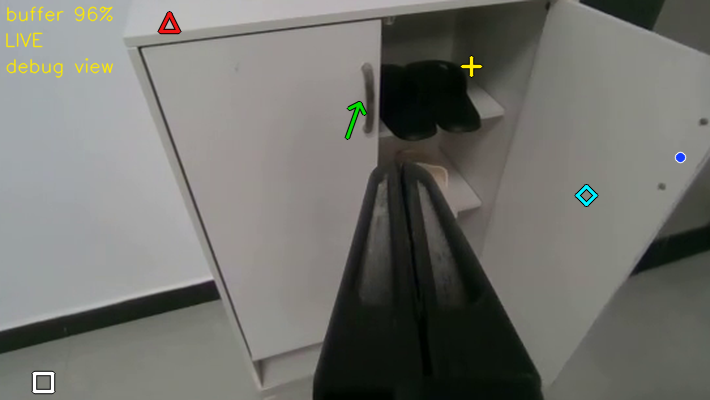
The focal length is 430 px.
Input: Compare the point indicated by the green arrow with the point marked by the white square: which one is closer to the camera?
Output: the point indicated by the green arrow
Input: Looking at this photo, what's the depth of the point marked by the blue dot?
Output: ~14.6 inches
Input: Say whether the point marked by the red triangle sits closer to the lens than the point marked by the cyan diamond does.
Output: yes
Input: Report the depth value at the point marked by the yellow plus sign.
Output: ~25.6 inches
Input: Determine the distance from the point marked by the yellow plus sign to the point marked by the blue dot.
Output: ~13.5 inches
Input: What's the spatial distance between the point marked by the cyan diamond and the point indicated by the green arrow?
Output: ~11.2 inches
